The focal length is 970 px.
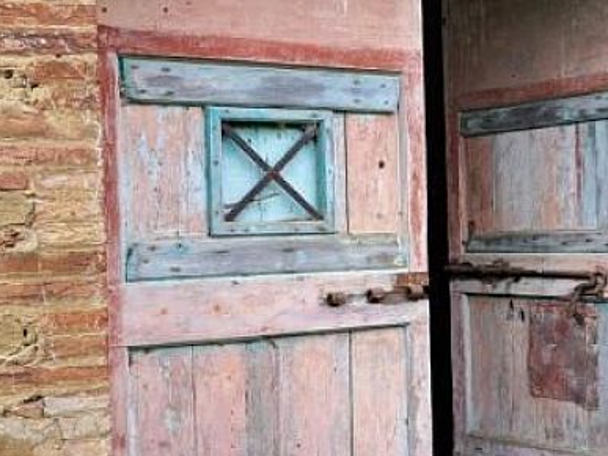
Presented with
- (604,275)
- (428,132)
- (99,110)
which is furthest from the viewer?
(428,132)

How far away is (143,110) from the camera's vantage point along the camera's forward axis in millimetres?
2899

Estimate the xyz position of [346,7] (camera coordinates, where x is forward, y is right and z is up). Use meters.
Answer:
(3.16, 0.14, 0.71)

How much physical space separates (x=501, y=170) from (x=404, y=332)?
1.16m

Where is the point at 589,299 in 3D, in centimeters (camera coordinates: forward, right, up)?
(380, 115, -29)

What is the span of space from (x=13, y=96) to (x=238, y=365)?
3.45 ft

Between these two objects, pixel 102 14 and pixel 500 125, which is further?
pixel 500 125

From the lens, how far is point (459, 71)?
4.31 m

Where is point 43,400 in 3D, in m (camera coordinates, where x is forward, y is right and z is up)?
(2.48, -0.64, -0.43)

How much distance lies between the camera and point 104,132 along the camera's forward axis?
283cm

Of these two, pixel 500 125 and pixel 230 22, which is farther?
pixel 500 125

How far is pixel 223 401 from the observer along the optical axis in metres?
3.00

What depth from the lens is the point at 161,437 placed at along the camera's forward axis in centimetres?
292

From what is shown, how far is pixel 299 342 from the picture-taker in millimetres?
3093

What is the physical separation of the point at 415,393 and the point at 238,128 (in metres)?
1.06

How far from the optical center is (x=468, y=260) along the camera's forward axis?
14.0 feet

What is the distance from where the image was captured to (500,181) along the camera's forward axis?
4.12 metres

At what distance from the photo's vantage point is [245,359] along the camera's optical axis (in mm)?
3025

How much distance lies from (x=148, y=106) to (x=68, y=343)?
775mm

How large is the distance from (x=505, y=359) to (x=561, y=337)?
0.32 m

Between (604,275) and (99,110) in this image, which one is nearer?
(99,110)

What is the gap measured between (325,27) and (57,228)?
3.70 ft

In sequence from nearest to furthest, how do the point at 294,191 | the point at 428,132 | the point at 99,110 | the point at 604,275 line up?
the point at 99,110 → the point at 294,191 → the point at 604,275 → the point at 428,132
